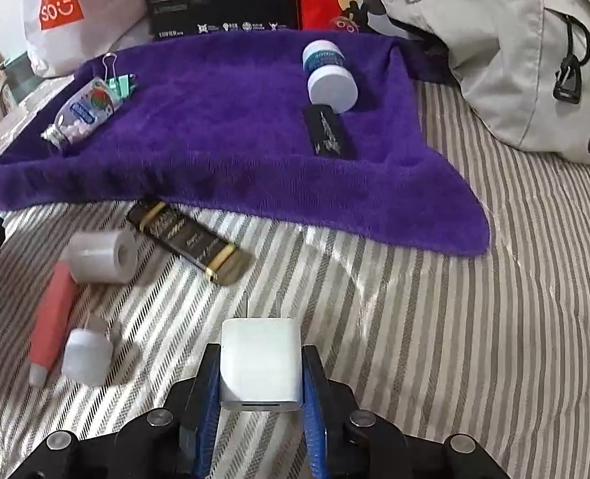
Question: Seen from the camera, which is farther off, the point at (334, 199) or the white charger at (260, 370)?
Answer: The point at (334, 199)

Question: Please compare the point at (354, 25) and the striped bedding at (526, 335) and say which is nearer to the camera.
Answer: The striped bedding at (526, 335)

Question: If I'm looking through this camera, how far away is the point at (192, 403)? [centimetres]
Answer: 7.6 cm

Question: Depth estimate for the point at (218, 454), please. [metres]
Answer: 0.114 m

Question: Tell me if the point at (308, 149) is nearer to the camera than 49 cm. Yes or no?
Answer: Yes

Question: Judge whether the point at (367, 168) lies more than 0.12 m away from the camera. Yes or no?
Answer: Yes

